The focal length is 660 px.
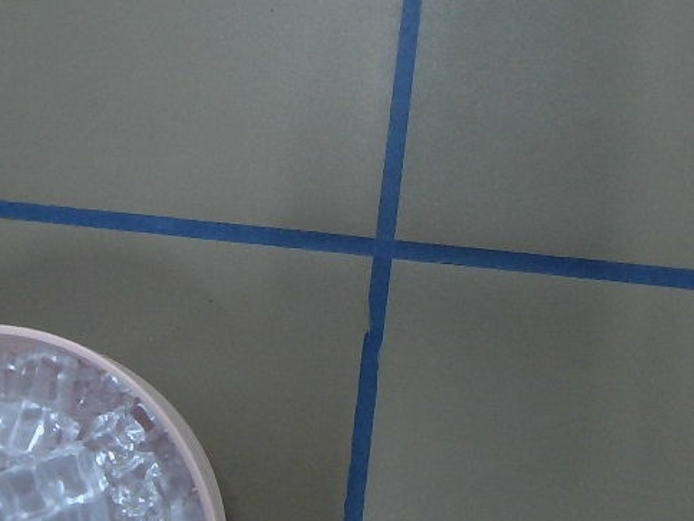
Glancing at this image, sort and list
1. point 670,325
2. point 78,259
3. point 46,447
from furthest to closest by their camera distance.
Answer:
point 78,259 → point 670,325 → point 46,447

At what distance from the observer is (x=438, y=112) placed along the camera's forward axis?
0.36 meters

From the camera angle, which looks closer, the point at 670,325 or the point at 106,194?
the point at 670,325

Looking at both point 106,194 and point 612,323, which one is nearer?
point 612,323

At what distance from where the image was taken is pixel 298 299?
1.164 feet

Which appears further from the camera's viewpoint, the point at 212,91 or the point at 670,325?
the point at 212,91

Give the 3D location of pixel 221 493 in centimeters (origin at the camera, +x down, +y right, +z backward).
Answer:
(12.3, -6.6, -34.7)

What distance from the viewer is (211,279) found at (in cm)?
36.0

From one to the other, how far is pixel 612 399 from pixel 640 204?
0.10 metres

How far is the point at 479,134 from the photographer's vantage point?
357 mm

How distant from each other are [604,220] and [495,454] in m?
0.13

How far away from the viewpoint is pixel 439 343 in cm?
34.7

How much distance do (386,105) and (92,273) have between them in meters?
0.19

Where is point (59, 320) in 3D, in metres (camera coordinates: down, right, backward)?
(0.033, -0.160, -0.364)

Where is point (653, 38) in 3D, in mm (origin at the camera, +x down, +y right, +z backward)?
(-117, 161, -355)

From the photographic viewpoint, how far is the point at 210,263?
14.20 inches

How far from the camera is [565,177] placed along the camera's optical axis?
351 millimetres

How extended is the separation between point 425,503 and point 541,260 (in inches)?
5.46

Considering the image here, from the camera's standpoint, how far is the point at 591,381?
33.9cm

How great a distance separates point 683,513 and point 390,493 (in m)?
0.14

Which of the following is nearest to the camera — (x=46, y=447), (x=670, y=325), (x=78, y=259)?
(x=46, y=447)

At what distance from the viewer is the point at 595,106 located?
35.3 cm

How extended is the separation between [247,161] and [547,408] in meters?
0.20
